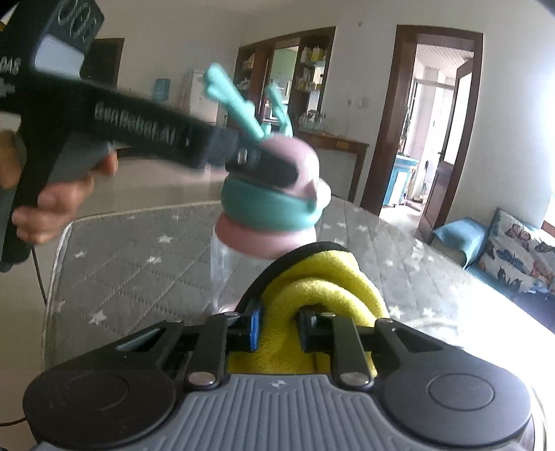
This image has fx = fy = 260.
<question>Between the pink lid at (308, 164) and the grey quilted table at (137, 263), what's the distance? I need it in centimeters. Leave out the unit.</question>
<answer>29.9</answer>
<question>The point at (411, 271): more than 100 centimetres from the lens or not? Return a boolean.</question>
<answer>false</answer>
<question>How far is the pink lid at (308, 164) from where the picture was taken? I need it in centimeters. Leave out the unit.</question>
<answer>15.6</answer>
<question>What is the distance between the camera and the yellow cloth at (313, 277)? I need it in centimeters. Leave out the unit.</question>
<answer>11.2</answer>
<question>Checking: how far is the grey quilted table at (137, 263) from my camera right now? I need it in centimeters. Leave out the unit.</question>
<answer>33.9</answer>
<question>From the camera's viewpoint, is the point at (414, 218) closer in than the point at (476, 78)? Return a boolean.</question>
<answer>false</answer>
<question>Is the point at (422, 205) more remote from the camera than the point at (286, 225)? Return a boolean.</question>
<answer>true</answer>
